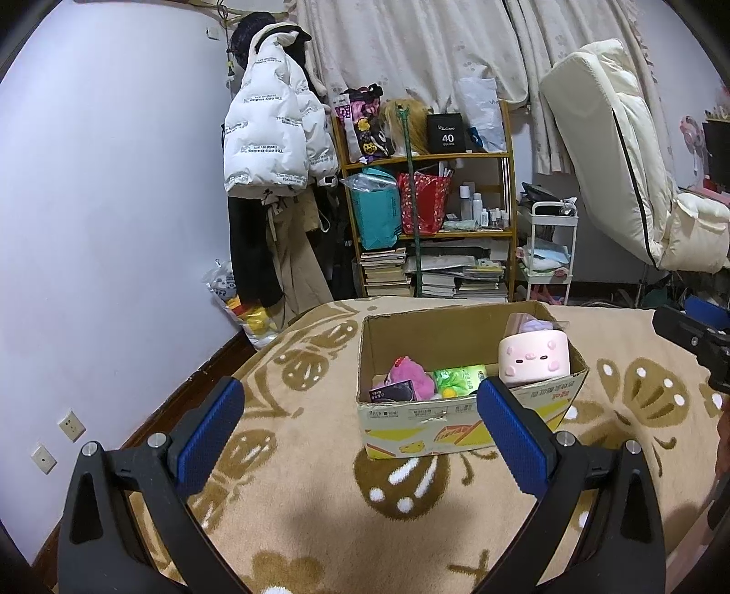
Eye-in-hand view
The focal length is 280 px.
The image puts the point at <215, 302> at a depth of 117.5 cm.
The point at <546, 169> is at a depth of 95.3 cm.
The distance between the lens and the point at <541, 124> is 86.6 cm.
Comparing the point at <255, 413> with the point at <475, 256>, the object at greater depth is the point at <475, 256>.
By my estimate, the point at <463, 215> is 113.6 cm from the camera.
